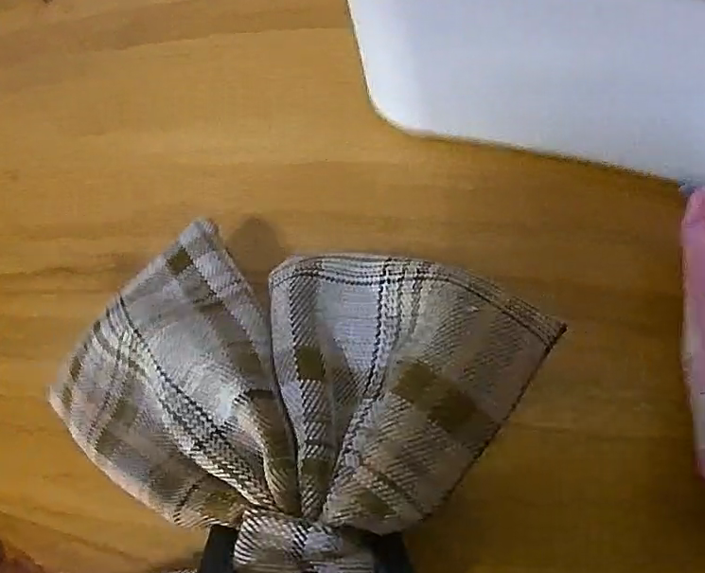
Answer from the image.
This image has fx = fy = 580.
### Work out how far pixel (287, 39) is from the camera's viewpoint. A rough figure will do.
9 inches

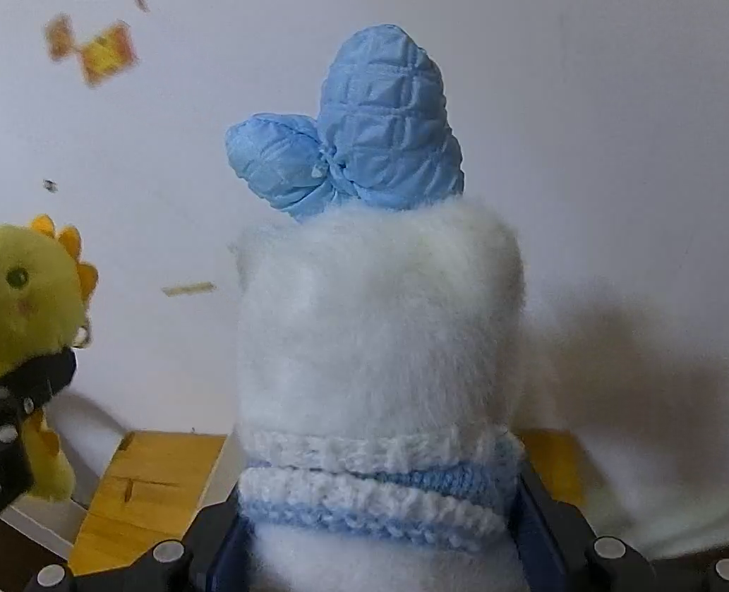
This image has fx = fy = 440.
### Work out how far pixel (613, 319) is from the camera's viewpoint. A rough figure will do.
14 inches

